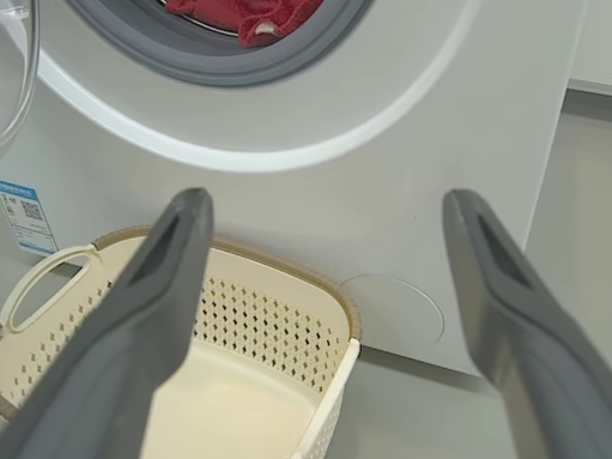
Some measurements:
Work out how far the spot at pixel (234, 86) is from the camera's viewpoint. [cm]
About 48.4 centimetres.

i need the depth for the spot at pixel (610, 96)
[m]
About 1.043 metres.

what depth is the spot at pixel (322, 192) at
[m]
About 0.499 metres.

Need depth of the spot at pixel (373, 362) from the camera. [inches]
About 24.6 inches.

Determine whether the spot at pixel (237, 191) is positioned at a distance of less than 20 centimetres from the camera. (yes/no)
No.

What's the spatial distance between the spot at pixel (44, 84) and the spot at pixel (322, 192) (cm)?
About 27.5 centimetres.

